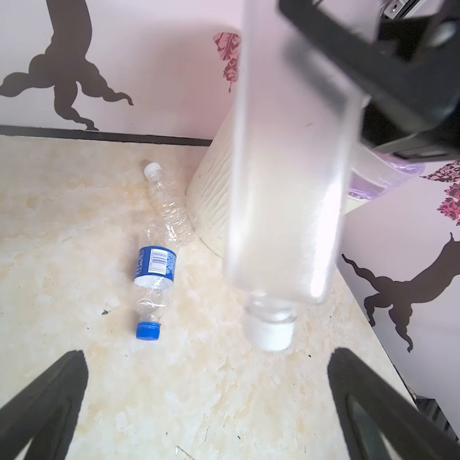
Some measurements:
Input: If the robot exchanged the positions of the white cap at (269, 336) and the blue-capped bottle at (154, 270), would the white cap at (269, 336) appear on the left or right of the blue-capped bottle at (154, 270)?
A: right
B: left
Output: B
Input: Suppose the left side of the image were blacked out. Would the blue-capped bottle at (154, 270) be hidden?
A: yes
B: no
Output: A
Input: From the camera's view, to catch the white cap at (269, 336) before it topples sideways into the blue cap at (149, 329), put the support on its right or left side?
A: left
B: right
Output: A
